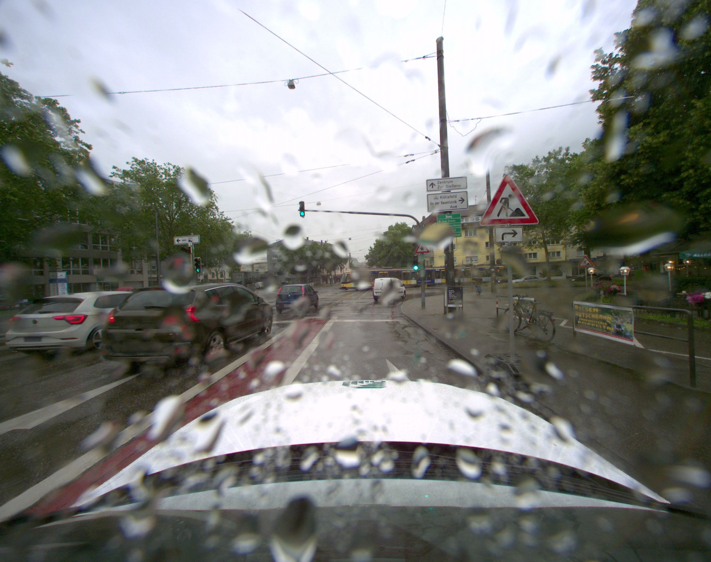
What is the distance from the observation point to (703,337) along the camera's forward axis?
7891mm

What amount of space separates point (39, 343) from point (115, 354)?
10.9ft

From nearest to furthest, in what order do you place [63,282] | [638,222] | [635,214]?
1. [638,222]
2. [635,214]
3. [63,282]

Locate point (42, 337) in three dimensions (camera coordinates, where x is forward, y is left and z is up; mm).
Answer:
(5667, 6766, -1227)

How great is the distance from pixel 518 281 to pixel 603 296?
73.4ft

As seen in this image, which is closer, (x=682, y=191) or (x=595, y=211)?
(x=682, y=191)

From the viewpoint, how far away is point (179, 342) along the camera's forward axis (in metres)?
4.46

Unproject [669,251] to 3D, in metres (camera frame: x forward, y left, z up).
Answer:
(19.09, -22.15, 1.97)

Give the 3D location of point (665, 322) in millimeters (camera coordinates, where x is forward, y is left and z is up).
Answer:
(10170, -11659, -1603)

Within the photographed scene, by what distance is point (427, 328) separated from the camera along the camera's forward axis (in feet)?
26.5

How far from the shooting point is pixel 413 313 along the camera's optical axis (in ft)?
41.2

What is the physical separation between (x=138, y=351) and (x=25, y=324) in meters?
3.96

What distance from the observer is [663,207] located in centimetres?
1428

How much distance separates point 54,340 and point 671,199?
72.7 ft

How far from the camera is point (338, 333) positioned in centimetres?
782

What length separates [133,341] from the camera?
4.28 metres

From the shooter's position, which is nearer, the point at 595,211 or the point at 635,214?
the point at 635,214

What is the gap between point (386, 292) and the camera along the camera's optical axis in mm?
20064

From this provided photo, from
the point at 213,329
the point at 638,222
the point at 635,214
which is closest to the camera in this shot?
the point at 213,329

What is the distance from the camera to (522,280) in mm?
34800

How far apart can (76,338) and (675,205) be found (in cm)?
2210

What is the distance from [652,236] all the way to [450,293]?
1298 centimetres

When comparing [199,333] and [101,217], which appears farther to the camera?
[101,217]
